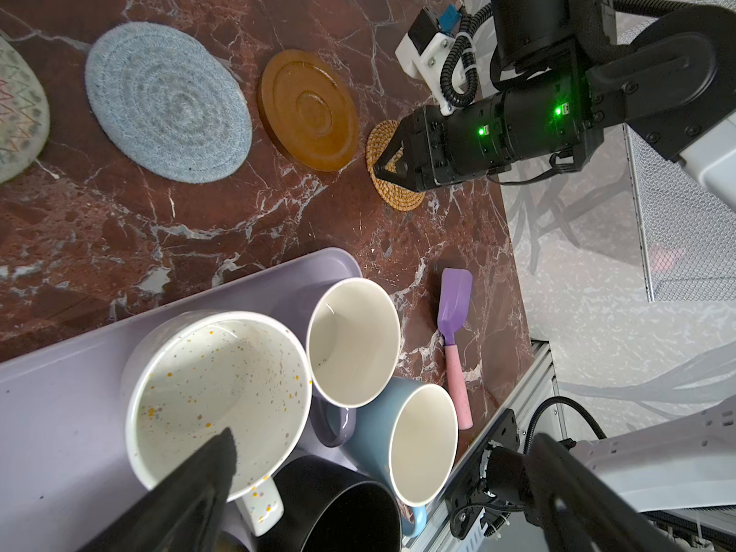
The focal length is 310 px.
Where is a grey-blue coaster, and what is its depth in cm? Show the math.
Location: (168, 106)
Endpoints: (121, 150), (214, 57)
Size in the image = √((214 − 121)² + (150 − 57)²) = 132 px
Actual size ≈ 10.2 cm
Depth = focal length × actual size ÷ size in the image = 310 × 10.2 ÷ 132 = 24.0 cm
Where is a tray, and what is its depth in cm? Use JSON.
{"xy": [39, 481], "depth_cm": 17.6}
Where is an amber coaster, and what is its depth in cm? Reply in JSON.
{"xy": [306, 106], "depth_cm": 30.7}
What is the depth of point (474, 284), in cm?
50.3
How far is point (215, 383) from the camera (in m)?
0.236
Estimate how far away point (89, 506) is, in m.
0.189
